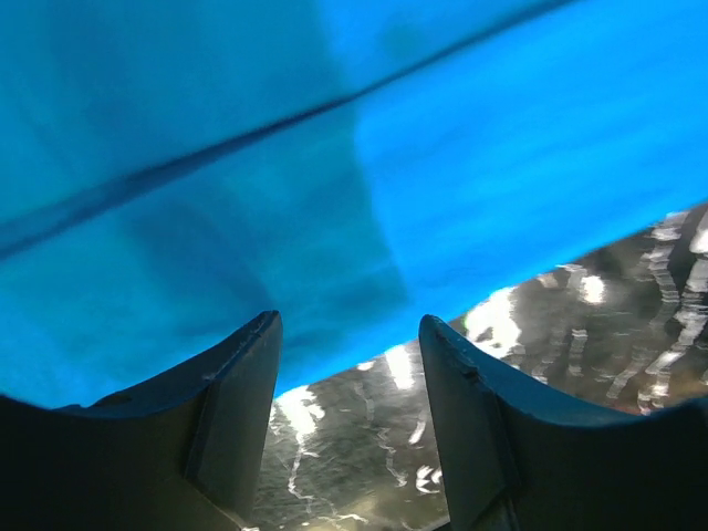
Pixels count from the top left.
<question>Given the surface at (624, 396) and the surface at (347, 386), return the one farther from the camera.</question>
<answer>The surface at (624, 396), by depth.</answer>
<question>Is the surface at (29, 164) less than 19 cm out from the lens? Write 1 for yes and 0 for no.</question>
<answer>1</answer>
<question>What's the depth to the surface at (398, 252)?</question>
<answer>Depth: 15.2 cm.</answer>
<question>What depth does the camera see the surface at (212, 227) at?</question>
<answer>Its depth is about 12.7 cm.</answer>
